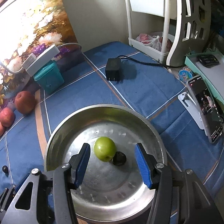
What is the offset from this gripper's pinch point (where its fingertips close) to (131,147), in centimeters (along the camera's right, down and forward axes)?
(3.8, 2.5, 7.1)

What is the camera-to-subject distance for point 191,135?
188mm

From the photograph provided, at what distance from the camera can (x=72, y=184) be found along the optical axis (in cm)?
5.7

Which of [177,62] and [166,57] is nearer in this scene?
[177,62]

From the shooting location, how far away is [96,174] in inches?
7.03

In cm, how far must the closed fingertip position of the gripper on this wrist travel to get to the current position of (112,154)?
4.7

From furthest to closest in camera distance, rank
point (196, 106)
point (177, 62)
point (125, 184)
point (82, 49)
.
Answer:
point (82, 49) > point (177, 62) > point (196, 106) > point (125, 184)

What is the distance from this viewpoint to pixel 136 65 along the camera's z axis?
1.044ft

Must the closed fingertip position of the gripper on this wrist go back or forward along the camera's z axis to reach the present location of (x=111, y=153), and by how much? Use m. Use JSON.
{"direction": "forward", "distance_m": 0.038}

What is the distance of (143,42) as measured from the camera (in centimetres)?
37.6

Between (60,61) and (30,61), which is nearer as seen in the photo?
(30,61)

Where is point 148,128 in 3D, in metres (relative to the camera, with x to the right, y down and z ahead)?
(0.066, 0.030, 0.182)

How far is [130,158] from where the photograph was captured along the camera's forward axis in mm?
188

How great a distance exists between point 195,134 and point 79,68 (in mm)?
407

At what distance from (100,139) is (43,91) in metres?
0.296

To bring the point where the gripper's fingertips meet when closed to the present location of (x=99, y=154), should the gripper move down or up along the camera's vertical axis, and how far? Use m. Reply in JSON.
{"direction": "down", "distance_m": 0.026}

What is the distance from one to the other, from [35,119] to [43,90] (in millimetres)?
119

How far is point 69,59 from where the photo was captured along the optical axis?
0.332 metres

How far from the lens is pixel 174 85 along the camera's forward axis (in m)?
0.264

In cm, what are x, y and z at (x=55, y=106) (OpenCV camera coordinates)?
(-16.3, -1.9, 27.3)

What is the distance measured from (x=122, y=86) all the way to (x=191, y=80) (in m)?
0.179

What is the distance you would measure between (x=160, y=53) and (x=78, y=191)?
1.655 feet

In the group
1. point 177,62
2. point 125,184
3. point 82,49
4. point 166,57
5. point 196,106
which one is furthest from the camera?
point 82,49

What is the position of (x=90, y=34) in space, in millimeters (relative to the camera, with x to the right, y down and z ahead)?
(-94, -344, 365)

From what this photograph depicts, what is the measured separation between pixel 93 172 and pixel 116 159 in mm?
58

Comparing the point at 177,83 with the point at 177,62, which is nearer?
the point at 177,83

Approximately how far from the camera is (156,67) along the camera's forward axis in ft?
1.004
